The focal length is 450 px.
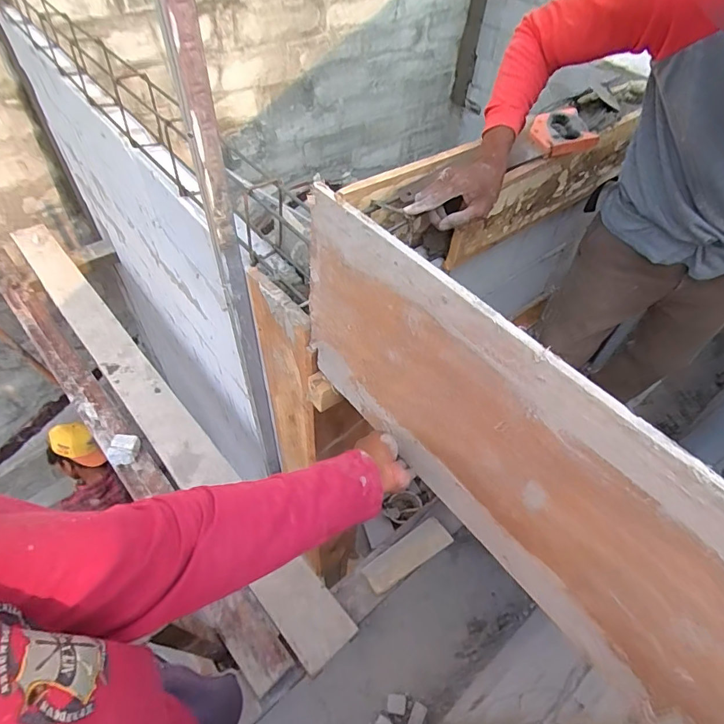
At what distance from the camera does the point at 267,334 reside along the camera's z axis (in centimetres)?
85.6

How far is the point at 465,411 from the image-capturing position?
19.76 inches

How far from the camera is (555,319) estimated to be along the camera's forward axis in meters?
1.219

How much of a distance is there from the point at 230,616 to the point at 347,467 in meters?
0.921

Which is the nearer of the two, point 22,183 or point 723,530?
point 723,530

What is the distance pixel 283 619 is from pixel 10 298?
1776mm

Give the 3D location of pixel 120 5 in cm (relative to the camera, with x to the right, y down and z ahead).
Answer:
(-103.9, -153.9, 195.0)

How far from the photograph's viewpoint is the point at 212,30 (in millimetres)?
2198

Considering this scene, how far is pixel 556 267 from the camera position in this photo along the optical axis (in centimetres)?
137.4

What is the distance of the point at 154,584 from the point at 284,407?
2.260 ft

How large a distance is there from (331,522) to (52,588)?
23.9 centimetres

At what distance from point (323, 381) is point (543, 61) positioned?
62.1 cm

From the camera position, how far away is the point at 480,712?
2.002 m

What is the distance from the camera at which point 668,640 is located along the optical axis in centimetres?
40.1

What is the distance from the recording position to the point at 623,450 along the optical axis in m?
0.355

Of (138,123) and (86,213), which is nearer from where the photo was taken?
(138,123)

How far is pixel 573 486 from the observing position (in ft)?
1.362

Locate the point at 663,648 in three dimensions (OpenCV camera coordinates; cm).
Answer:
(27.7, 26.3, 40.9)

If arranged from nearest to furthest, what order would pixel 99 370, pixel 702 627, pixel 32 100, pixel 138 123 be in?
pixel 702 627, pixel 138 123, pixel 99 370, pixel 32 100

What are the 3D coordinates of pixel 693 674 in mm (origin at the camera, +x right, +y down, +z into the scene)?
(296, 279, 396)

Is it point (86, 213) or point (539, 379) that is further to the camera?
point (86, 213)

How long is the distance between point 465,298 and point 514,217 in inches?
22.71

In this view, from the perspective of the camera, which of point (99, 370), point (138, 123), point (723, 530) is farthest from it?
point (99, 370)
